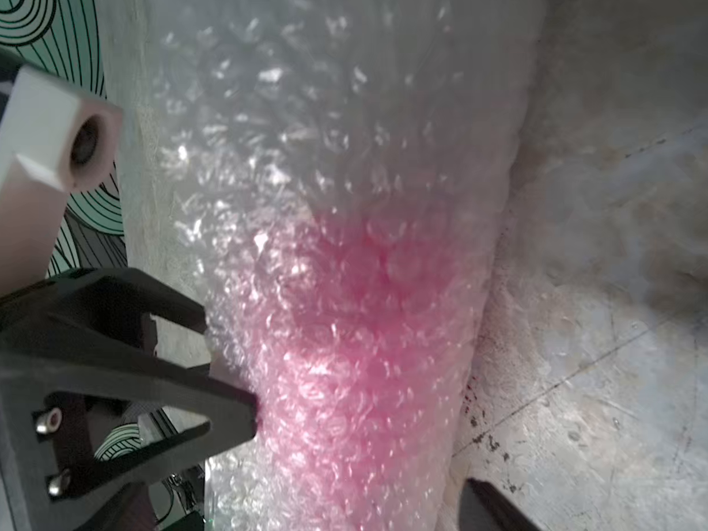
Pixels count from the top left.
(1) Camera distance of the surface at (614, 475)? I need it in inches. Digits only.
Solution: 5.3
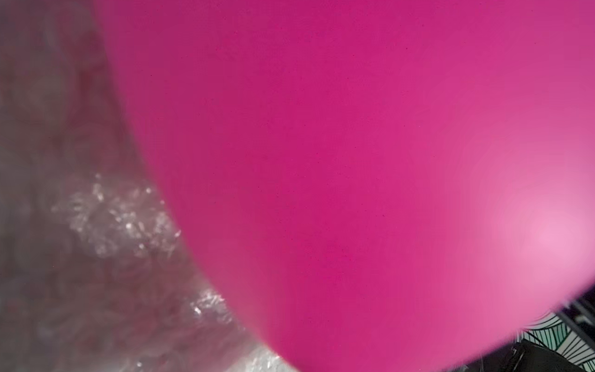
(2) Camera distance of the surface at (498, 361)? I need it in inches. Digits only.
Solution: 15.3
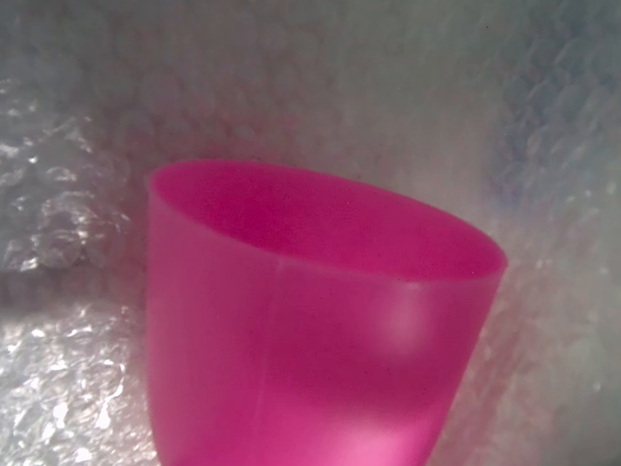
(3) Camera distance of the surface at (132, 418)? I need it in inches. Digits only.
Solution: 5.7
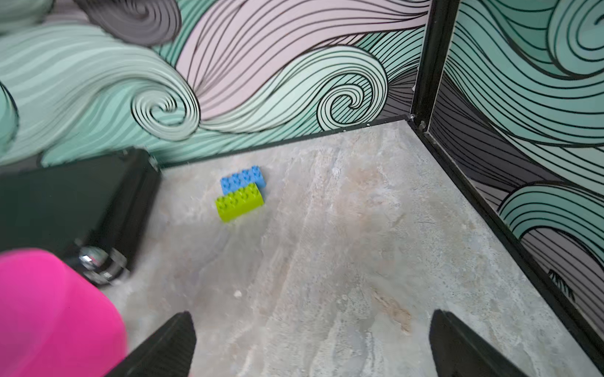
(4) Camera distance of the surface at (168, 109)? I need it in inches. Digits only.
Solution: 18.2
